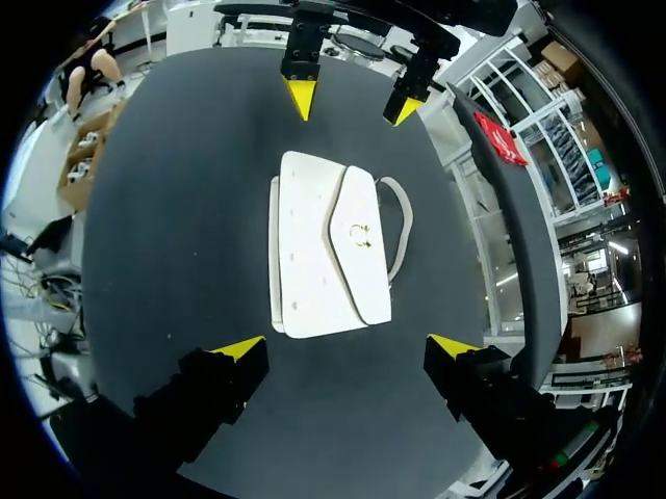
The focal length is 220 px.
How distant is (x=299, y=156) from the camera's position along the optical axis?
227mm

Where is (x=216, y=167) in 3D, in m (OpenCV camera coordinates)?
(-0.172, -0.121, 0.241)

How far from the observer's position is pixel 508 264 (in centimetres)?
197.5

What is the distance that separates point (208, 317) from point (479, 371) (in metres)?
0.246

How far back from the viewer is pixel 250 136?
0.271 meters

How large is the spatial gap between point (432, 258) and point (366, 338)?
186 mm

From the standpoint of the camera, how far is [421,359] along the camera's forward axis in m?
0.312

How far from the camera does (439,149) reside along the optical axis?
1.871 meters

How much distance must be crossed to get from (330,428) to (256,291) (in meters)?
0.204

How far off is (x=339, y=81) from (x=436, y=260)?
45.1 cm

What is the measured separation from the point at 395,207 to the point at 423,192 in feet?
0.298

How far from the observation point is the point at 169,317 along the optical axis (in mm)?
181

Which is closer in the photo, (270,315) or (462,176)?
(270,315)

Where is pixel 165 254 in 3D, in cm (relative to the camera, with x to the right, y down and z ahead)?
(-20.8, -0.5, 19.4)

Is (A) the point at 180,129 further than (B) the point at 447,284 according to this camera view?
No

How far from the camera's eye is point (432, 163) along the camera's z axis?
447mm

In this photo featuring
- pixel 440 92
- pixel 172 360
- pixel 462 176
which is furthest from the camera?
pixel 440 92

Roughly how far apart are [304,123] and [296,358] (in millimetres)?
356

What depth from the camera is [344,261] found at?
22.2cm

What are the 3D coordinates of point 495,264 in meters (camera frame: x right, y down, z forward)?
(1.493, 0.063, 1.821)

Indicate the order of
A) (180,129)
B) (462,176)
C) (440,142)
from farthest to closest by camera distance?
(440,142) → (462,176) → (180,129)

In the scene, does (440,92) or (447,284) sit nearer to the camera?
(447,284)

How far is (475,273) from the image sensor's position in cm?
42.3
